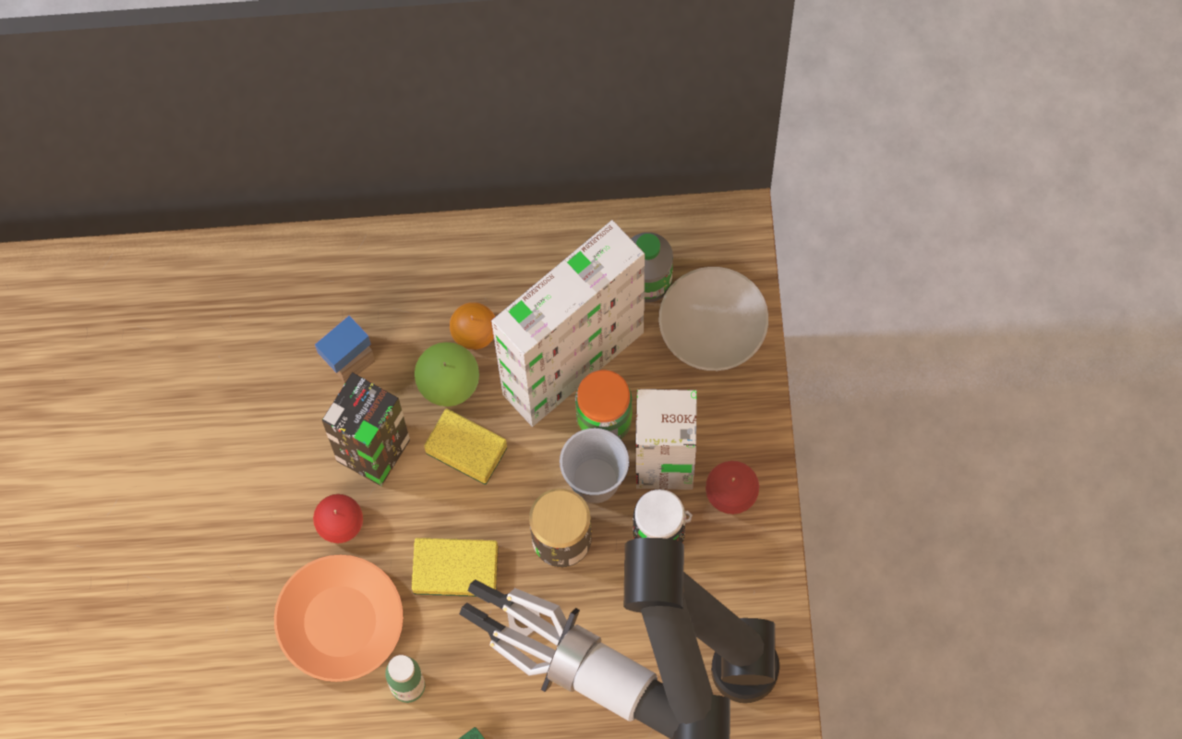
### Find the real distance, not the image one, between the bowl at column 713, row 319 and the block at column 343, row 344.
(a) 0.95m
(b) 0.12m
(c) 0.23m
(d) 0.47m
d

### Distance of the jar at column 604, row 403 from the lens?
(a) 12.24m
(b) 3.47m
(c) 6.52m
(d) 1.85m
b

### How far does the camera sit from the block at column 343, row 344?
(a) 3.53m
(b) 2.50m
a

